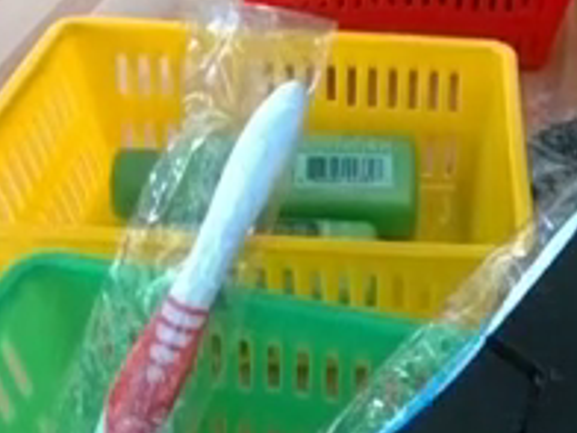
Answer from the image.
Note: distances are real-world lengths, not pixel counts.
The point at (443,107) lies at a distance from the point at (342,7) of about 0.101 meters.
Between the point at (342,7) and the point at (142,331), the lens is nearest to the point at (142,331).
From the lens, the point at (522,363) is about 0.072 meters away.
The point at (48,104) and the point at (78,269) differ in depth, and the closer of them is the point at (78,269).
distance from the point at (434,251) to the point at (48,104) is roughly 0.160 meters
